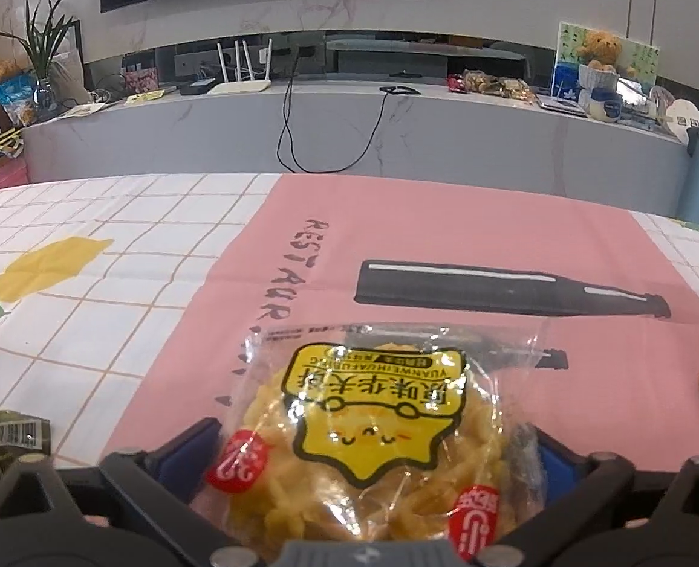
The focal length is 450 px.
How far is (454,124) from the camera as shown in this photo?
1.233 meters

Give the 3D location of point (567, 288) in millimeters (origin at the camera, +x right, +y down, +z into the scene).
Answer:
(112, 1, 214)

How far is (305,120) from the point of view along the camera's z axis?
129.9cm

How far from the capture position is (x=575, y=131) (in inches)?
45.80

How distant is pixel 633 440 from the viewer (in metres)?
0.133

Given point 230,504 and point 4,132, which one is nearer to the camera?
point 230,504

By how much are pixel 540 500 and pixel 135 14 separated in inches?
75.76

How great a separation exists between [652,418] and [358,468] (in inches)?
4.84

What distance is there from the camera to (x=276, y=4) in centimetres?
133.5

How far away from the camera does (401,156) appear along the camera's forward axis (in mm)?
1314

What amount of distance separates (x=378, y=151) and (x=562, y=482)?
1307mm

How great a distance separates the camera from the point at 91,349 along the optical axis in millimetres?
178

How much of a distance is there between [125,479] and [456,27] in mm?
1565

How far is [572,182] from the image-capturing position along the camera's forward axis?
4.103 ft

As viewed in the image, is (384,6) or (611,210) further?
(384,6)

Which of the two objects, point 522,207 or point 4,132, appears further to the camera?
point 4,132

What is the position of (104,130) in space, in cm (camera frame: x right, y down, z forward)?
(-88.3, -57.0, 139.8)
